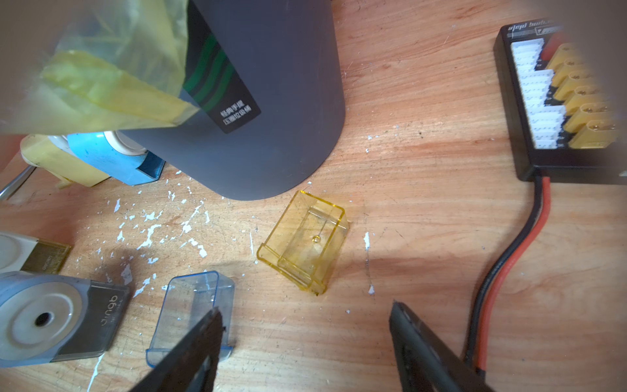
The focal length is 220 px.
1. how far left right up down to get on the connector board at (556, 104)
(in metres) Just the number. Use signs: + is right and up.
(0.177, 0.070)
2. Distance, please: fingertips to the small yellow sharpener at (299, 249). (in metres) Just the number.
0.094
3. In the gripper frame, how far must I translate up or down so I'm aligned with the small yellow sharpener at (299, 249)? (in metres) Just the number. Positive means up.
-0.038
